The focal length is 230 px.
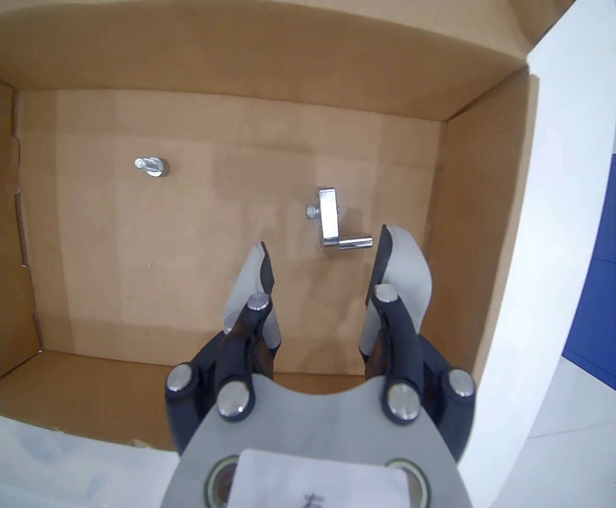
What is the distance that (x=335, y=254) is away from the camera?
16.9 cm

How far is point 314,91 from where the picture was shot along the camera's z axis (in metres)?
0.136

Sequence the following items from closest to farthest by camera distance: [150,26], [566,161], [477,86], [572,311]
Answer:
[150,26]
[477,86]
[566,161]
[572,311]

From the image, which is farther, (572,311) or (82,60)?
(572,311)

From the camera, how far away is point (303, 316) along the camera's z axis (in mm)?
175

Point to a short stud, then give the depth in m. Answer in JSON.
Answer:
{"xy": [151, 167], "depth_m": 0.136}

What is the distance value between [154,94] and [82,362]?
0.205 m

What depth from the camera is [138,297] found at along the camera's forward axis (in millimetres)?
162

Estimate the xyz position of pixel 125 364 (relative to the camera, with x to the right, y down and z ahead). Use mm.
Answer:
(-150, 95, 167)

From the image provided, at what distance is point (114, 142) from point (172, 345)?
15.1 centimetres

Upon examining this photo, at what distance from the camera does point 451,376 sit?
68 millimetres

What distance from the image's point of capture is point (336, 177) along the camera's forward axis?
0.527 ft

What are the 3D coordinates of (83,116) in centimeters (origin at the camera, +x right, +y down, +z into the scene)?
(-15.7, -8.4, 13.9)

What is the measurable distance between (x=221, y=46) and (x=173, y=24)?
0.022m

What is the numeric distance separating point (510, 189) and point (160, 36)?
0.594 feet

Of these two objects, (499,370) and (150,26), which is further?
(499,370)

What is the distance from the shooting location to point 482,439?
21.9 cm

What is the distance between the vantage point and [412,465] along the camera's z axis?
4.7 centimetres
